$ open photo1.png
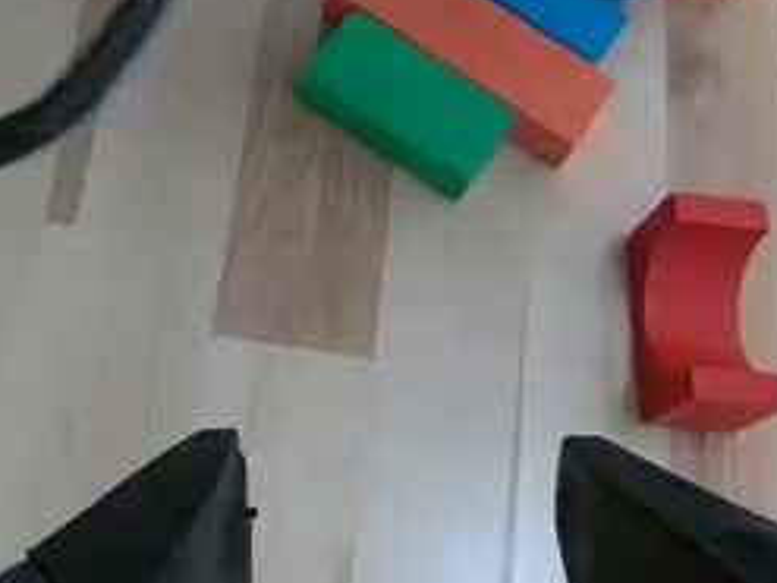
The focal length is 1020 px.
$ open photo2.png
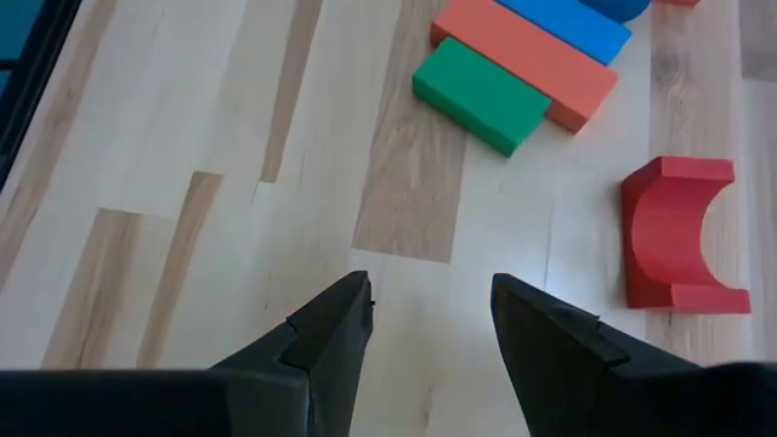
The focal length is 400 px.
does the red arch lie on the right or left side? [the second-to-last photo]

right

